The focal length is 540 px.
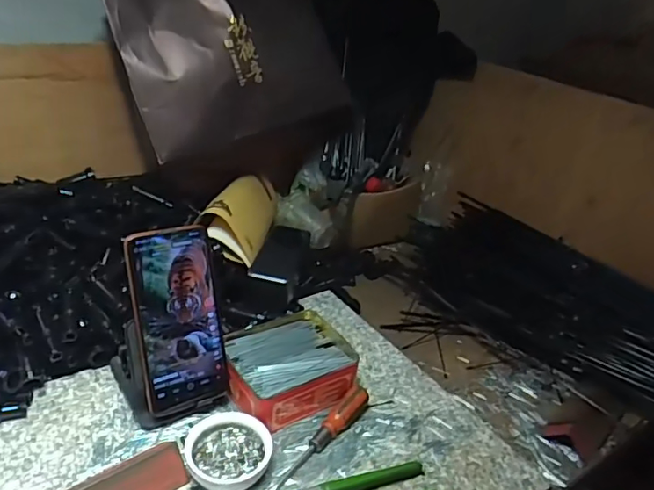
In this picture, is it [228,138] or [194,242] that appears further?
[228,138]

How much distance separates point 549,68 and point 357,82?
79.5 centimetres

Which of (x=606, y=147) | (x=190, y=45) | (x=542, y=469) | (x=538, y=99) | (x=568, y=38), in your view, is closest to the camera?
(x=542, y=469)

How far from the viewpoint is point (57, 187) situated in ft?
2.240

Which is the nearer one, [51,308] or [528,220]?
[51,308]

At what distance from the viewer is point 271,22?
2.288 feet

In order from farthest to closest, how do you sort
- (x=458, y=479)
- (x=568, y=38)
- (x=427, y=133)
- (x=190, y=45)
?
1. (x=568, y=38)
2. (x=427, y=133)
3. (x=190, y=45)
4. (x=458, y=479)

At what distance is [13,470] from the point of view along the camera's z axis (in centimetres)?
45.8

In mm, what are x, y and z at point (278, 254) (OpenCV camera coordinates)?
(-65, 12, 714)

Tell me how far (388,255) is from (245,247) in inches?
9.91

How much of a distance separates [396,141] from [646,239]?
0.416 m

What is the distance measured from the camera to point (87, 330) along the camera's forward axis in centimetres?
57.0

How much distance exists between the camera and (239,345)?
1.861 ft

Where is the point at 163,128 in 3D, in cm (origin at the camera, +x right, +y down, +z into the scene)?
(-19.7, -14.0, 64.8)

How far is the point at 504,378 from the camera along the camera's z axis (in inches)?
26.37

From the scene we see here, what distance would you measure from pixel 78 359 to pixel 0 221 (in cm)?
17.7

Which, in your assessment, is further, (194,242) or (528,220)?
(528,220)

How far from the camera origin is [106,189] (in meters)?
0.718

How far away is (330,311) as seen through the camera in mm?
709

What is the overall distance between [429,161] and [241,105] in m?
0.404

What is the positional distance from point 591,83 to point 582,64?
5.5 cm

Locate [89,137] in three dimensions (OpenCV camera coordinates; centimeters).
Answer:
(-31.6, -14.3, 71.6)

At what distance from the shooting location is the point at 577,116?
75.5 cm
